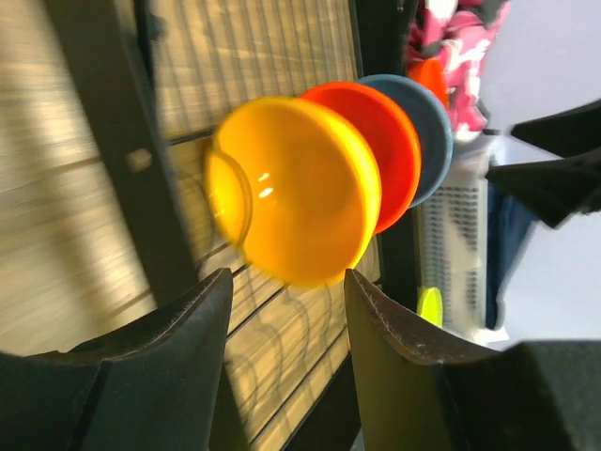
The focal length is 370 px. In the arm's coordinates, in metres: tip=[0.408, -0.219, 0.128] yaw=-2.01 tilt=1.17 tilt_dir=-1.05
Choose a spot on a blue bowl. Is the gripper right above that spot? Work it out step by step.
Blue bowl: at (428, 116)
Where the gripper would land: (145, 260)
Error right in the picture ≈ 0.174 m
Error up in the picture ≈ 0.104 m
Picture right, in the arm's axes = (cos(yaw), sin(yaw)) = (cos(-2.01), sin(-2.01)) = (-0.425, -0.905)
Picture up, in the arm's axes = (-sin(yaw), cos(yaw)) = (0.905, -0.425)
Move = error right * picture right + error up * picture up = 0.174 * (-0.425, -0.905) + 0.104 * (0.905, -0.425) = (0.020, -0.202) m
Target = tip + move = (0.408, -0.219) + (0.020, -0.202) = (0.428, -0.421) m
Distance to move = sqrt(0.020^2 + (-0.202)^2) = 0.203 m
Lined up (within 0.02 m)? 0.203 >= 0.02, so no
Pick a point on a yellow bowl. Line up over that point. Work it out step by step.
Yellow bowl: at (293, 176)
Where the gripper would land: (145, 260)
Error right in the picture ≈ 0.063 m
Error up in the picture ≈ 0.050 m
Picture right, in the arm's axes = (cos(yaw), sin(yaw)) = (cos(-2.01), sin(-2.01)) = (-0.425, -0.905)
Picture up, in the arm's axes = (-sin(yaw), cos(yaw)) = (0.905, -0.425)
Move = error right * picture right + error up * picture up = 0.063 * (-0.425, -0.905) + 0.050 * (0.905, -0.425) = (0.018, -0.078) m
Target = tip + move = (0.408, -0.219) + (0.018, -0.078) = (0.426, -0.297) m
Distance to move = sqrt(0.018^2 + (-0.078)^2) = 0.080 m
Lined up before the move (within 0.02 m)? 0.080 >= 0.02, so no
